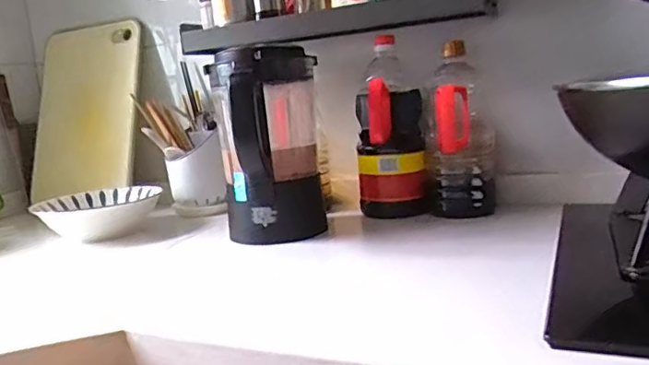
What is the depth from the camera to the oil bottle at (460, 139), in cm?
82.6
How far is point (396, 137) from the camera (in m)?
0.819
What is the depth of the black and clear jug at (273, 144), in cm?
77.0
